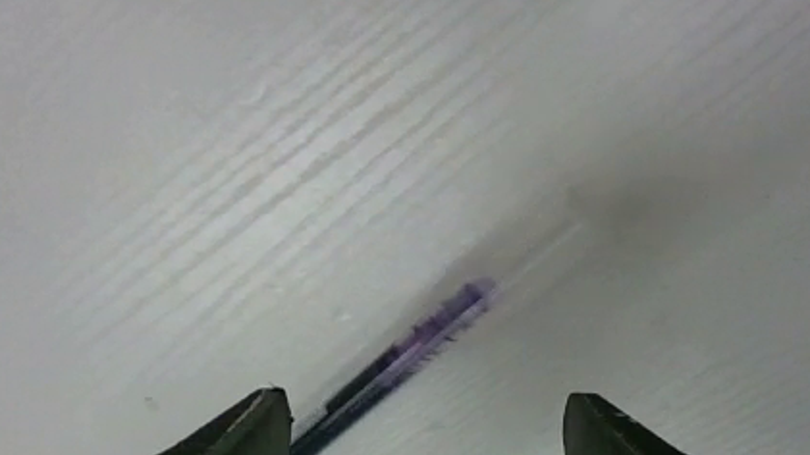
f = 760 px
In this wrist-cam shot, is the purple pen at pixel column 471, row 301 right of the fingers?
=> Yep.
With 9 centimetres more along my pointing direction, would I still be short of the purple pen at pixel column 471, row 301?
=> Nope.
